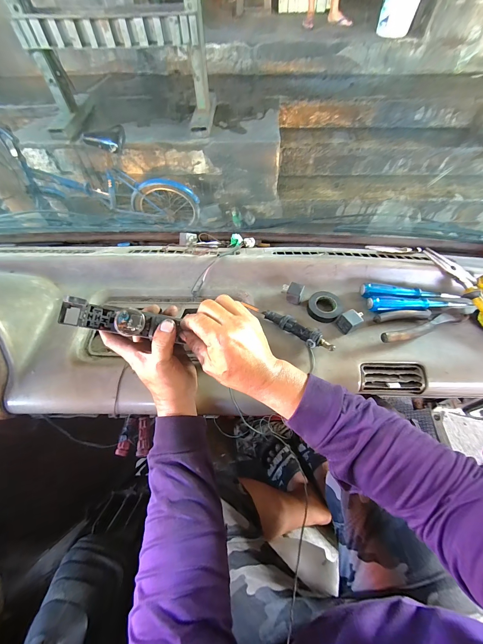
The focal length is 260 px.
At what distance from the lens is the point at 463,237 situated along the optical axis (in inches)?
22.49

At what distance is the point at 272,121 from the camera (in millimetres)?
1603

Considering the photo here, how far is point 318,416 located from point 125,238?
1.806ft

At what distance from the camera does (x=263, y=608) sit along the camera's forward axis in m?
0.375

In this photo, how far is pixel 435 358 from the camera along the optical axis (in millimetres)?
432

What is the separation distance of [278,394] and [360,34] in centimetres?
247.3

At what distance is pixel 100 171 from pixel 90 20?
2.276 feet

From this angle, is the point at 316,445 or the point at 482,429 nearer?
the point at 316,445

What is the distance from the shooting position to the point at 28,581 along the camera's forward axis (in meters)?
0.555

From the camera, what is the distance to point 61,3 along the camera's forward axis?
1.667 meters

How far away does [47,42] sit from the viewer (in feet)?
4.395

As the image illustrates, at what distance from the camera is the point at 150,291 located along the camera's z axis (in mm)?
503

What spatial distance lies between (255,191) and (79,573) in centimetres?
196.9

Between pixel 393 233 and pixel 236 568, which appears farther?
pixel 393 233

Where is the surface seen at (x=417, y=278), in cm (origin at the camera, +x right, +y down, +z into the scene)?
(32.9, -8.2, 48.7)

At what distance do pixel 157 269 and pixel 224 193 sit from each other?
1.580 meters

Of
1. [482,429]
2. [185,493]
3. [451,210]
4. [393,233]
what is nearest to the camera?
[185,493]

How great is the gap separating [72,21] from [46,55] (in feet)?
0.846

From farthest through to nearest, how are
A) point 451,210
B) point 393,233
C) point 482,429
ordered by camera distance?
point 451,210, point 482,429, point 393,233

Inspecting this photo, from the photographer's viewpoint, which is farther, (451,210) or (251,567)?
(451,210)

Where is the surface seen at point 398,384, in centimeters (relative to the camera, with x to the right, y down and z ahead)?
(25.5, 10.1, 42.2)

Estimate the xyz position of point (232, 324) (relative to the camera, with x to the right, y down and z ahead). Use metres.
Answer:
(-0.011, 0.002, 0.306)

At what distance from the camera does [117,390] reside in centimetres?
39.9
